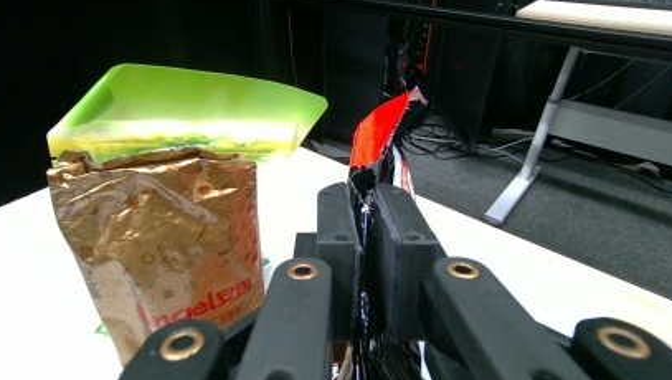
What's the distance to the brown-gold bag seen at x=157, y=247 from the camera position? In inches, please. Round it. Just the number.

6

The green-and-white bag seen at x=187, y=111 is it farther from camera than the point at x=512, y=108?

no

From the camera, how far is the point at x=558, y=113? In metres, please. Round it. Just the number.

1.42

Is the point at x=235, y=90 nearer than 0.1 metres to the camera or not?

no

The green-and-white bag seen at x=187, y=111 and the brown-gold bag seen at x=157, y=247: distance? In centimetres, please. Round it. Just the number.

8

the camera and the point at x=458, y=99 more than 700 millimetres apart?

yes

